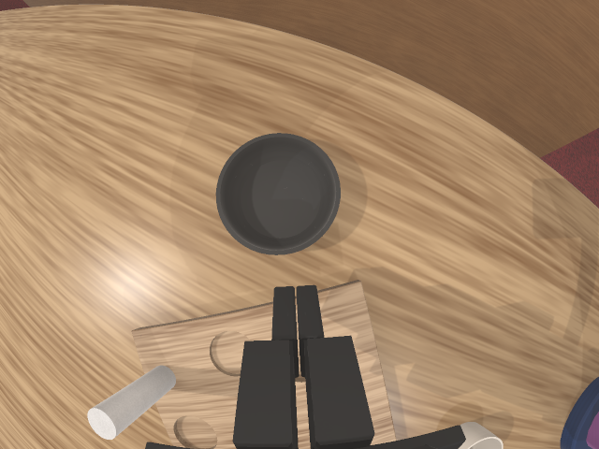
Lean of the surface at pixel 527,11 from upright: 0°
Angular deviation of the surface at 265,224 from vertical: 90°
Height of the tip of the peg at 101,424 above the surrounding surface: 6.7cm
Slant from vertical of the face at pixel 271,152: 35°
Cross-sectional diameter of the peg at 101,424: 1.7cm
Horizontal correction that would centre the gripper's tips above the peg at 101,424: 10.1cm
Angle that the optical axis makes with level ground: 83°
